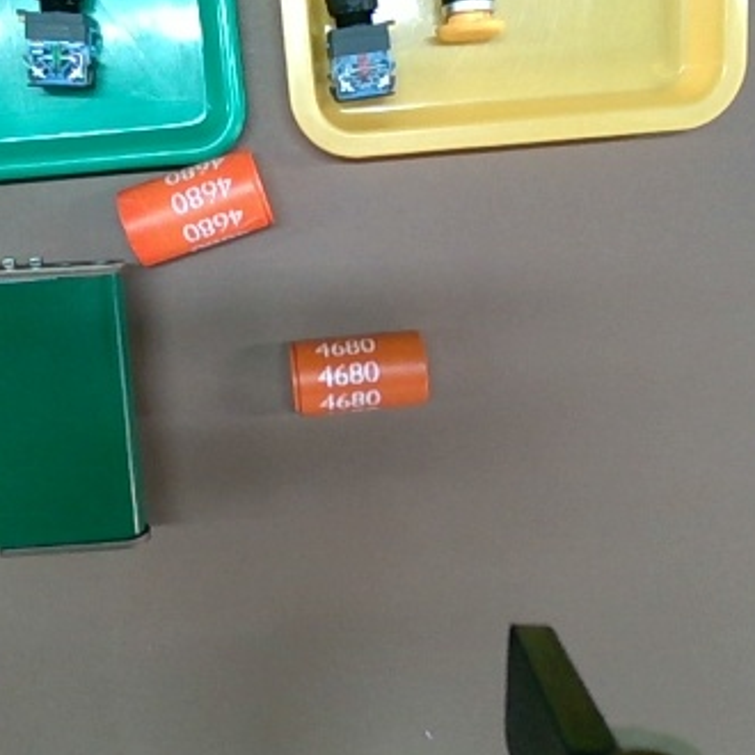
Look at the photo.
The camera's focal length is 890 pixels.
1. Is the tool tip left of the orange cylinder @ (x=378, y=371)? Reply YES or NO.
YES
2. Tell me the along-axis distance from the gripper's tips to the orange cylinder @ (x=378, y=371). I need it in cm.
35.6 cm
